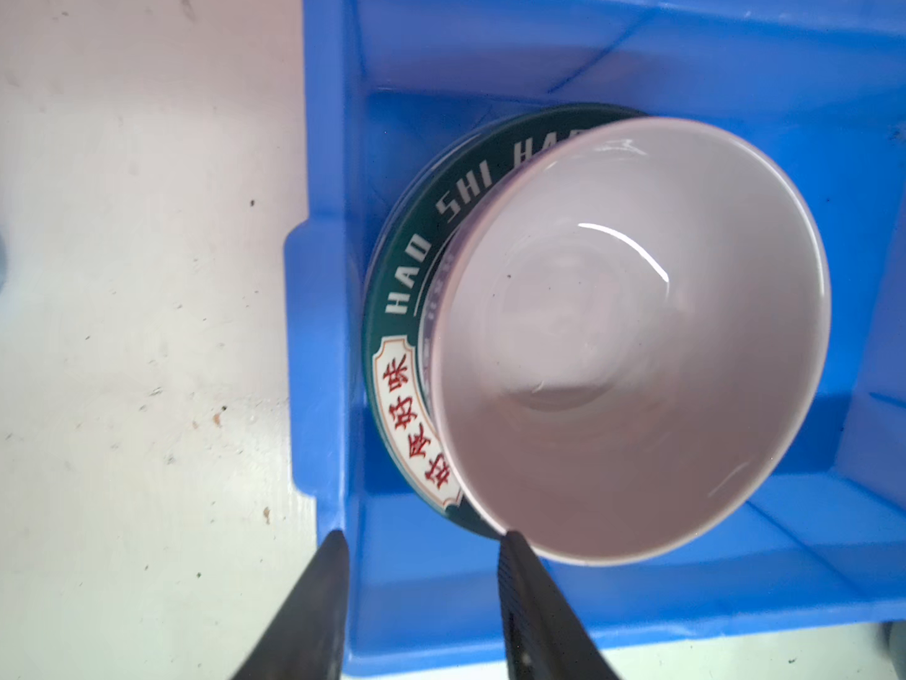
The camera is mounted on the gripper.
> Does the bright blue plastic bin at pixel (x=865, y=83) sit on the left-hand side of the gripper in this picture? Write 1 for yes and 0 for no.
0
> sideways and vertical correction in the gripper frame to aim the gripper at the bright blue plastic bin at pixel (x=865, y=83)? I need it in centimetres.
right: 19.3 centimetres; up: 9.3 centimetres
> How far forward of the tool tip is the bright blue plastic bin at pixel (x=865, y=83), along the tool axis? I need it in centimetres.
14.0 centimetres
